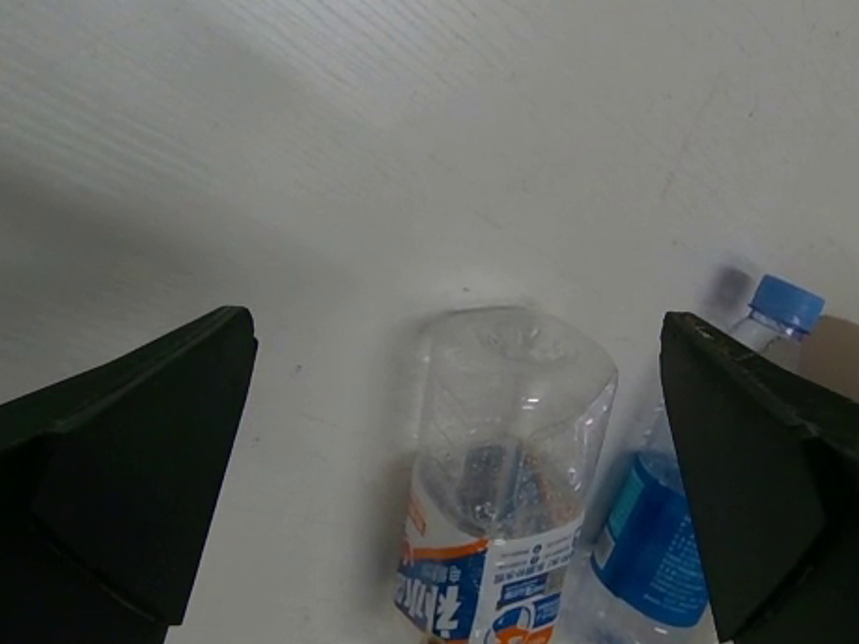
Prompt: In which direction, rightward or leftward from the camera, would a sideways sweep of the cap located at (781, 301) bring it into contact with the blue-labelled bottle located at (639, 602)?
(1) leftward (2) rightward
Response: (1) leftward

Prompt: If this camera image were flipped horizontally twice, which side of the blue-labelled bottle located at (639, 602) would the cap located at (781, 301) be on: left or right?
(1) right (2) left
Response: (1) right

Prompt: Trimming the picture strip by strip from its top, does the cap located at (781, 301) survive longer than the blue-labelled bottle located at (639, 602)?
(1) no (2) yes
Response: (1) no

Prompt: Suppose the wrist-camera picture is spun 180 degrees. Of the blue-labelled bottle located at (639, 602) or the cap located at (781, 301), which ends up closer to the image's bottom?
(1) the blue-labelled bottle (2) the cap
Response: (2) the cap

